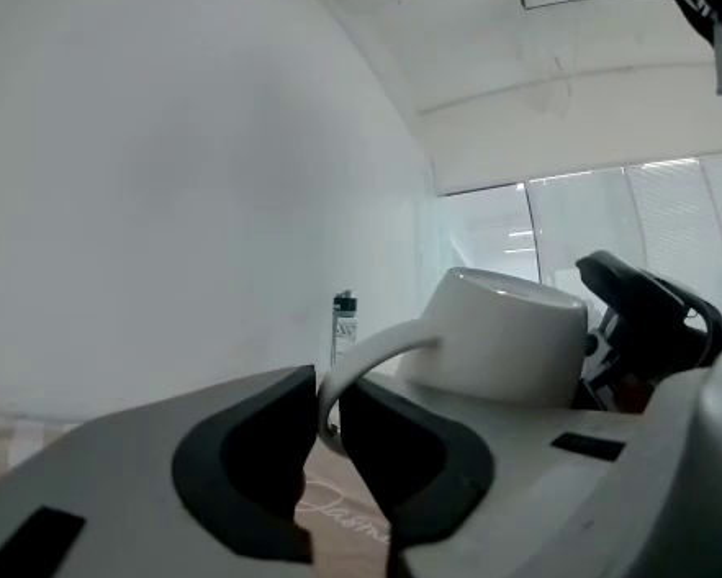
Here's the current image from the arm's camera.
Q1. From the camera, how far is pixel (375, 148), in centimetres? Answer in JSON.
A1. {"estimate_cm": 117.6}

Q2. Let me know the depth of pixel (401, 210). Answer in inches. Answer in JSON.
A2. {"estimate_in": 57.2}

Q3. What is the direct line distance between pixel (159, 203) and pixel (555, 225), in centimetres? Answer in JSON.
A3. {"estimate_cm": 331.6}

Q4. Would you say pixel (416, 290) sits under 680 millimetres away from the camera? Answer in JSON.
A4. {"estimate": false}

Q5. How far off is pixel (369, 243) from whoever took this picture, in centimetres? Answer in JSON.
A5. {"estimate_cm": 104.9}

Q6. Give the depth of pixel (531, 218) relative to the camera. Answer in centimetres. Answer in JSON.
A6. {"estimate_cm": 249.8}

